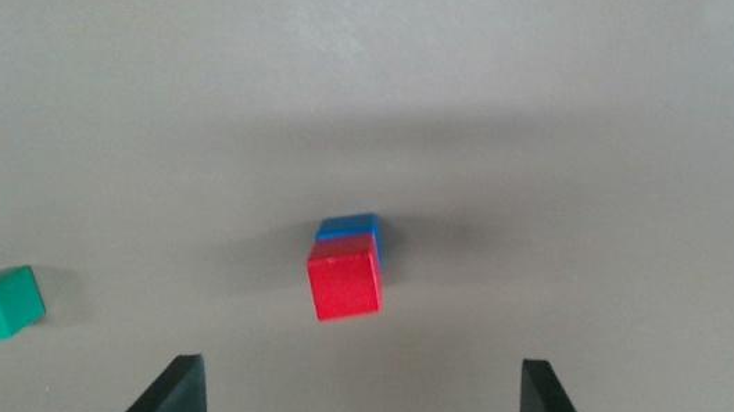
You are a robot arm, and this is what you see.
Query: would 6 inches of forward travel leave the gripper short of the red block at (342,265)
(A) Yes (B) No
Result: (A)
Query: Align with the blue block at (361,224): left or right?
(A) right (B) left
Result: (B)
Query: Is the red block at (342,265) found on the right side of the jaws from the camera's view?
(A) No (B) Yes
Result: (A)
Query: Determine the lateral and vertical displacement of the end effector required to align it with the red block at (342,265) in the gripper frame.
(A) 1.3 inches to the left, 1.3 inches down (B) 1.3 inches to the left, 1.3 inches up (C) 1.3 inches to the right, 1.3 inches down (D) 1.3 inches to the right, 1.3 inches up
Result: (A)
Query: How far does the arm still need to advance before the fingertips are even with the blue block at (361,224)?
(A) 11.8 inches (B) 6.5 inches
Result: (A)
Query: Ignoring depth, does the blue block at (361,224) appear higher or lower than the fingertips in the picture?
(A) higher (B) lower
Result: (A)
